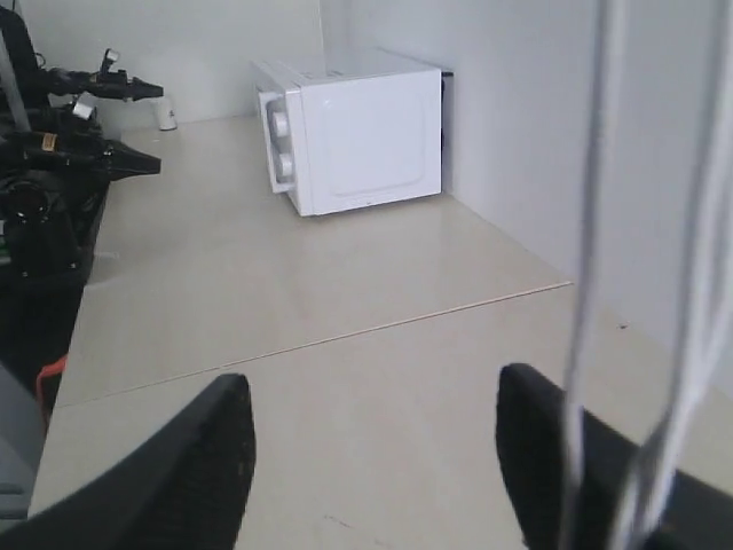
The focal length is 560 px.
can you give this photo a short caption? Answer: robot workspace with a bare tabletop
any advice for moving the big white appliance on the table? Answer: use two hands and support its base
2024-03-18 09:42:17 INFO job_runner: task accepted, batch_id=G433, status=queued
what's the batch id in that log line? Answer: the batch id is G433.
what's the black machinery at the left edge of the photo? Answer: it looks like robot arms with dark, pointed grippers.
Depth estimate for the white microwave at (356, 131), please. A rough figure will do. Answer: The distance from the camera to the white microwave at (356, 131) is 1.07 m.
